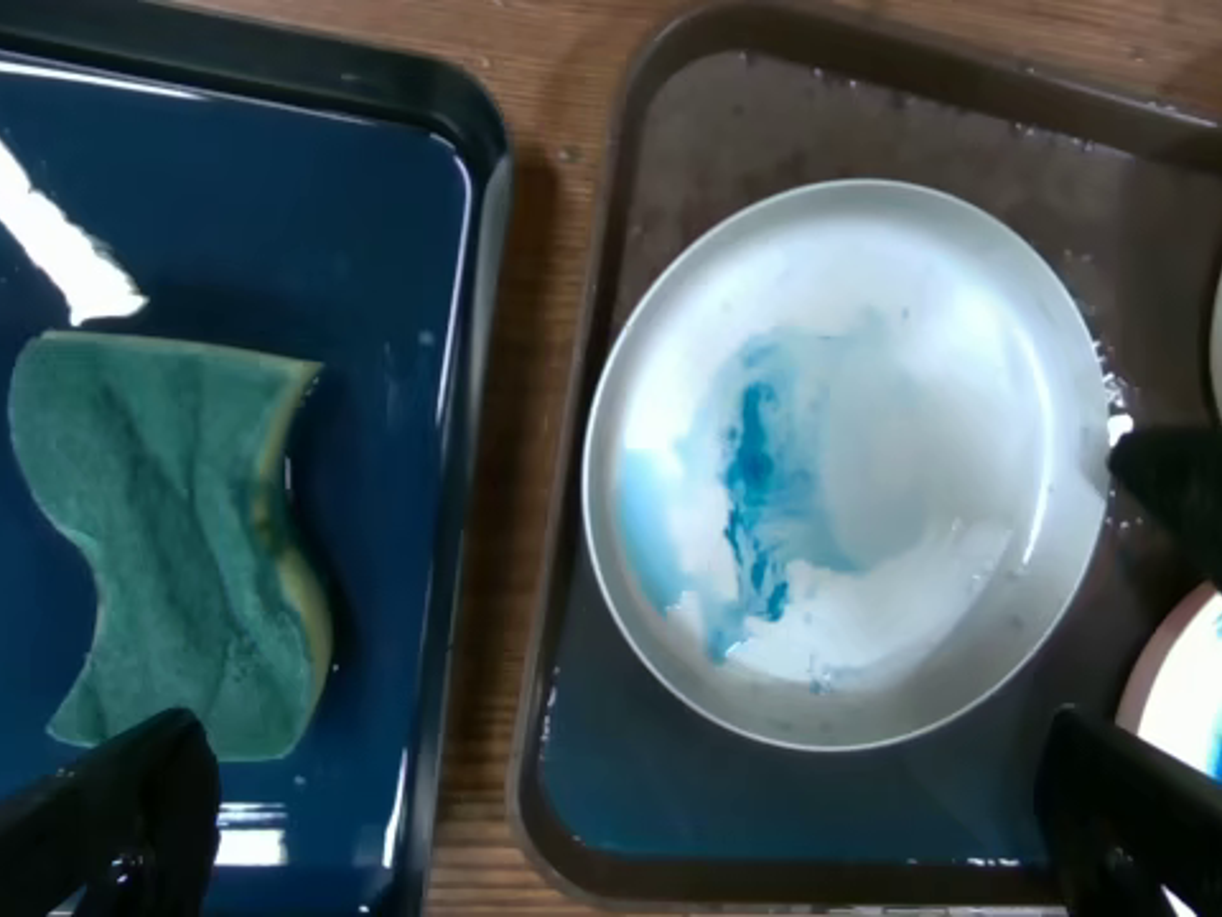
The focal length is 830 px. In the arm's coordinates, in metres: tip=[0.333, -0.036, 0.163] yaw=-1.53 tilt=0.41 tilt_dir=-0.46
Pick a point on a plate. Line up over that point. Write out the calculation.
Plate: at (843, 480)
Where the gripper would land: (516, 510)
Offset right in the picture ≈ 0.110 m
Offset up in the picture ≈ 0.009 m
Picture right, in the arm's axes = (cos(yaw), sin(yaw)) = (cos(-1.53), sin(-1.53)) = (0.041, -0.999)
Picture up, in the arm's axes = (-sin(yaw), cos(yaw)) = (0.999, 0.041)
Move = offset right * picture right + offset up * picture up = 0.110 * (0.041, -0.999) + 0.009 * (0.999, 0.041) = (0.014, -0.110) m
Target = tip + move = (0.333, -0.036) + (0.014, -0.110) = (0.347, -0.146) m
Length of the move = sqrt(0.014^2 + (-0.110)^2) = 0.111 m
Lined up already (within 0.02 m)? 0.111 >= 0.02, so no
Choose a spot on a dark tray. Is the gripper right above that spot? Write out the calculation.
Dark tray: at (782, 98)
Where the gripper would land: (516, 510)
Offset right in the picture ≈ 0.085 m
Offset up in the picture ≈ 0.133 m
Picture right, in the arm's axes = (cos(yaw), sin(yaw)) = (cos(-1.53), sin(-1.53)) = (0.041, -0.999)
Picture up, in the arm's axes = (-sin(yaw), cos(yaw)) = (0.999, 0.041)
Move = offset right * picture right + offset up * picture up = 0.085 * (0.041, -0.999) + 0.133 * (0.999, 0.041) = (0.136, -0.079) m
Target = tip + move = (0.333, -0.036) + (0.136, -0.079) = (0.469, -0.115) m
Length of the move = sqrt(0.136^2 + (-0.079)^2) = 0.157 m
Lined up (within 0.02 m)? 0.157 >= 0.02, so no
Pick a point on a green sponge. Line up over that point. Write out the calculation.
Green sponge: at (148, 419)
Where the gripper would land: (516, 510)
Offset right in the picture ≈ -0.096 m
Offset up in the picture ≈ 0.031 m
Picture right, in the arm's axes = (cos(yaw), sin(yaw)) = (cos(-1.53), sin(-1.53)) = (0.041, -0.999)
Picture up, in the arm's axes = (-sin(yaw), cos(yaw)) = (0.999, 0.041)
Move = offset right * picture right + offset up * picture up = -0.096 * (0.041, -0.999) + 0.031 * (0.999, 0.041) = (0.027, 0.097) m
Target = tip + move = (0.333, -0.036) + (0.027, 0.097) = (0.360, 0.061) m
Length of the move = sqrt(0.027^2 + 0.097^2) = 0.101 m
Lined up already (within 0.02 m)? 0.101 >= 0.02, so no
